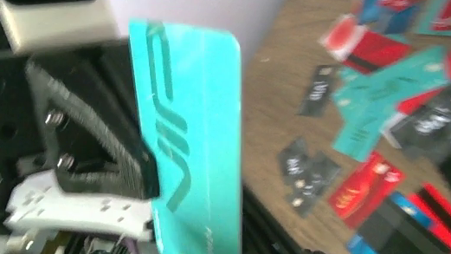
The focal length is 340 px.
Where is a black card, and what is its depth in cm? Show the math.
Position in the image: (317, 96)
Edge pixels: (308, 115), (330, 65)
Size in pixels = √((330 - 308)² + (115 - 65)²) = 55 px
Physical size ≈ 8.3 cm
Distance from the camera = focal length × physical size / size in pixels = 340 × 8.3 / 55 = 51.3 cm
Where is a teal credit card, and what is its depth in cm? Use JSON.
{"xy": [185, 65], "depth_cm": 7.4}
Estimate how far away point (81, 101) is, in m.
0.117
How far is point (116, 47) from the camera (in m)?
0.143
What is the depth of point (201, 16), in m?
0.711
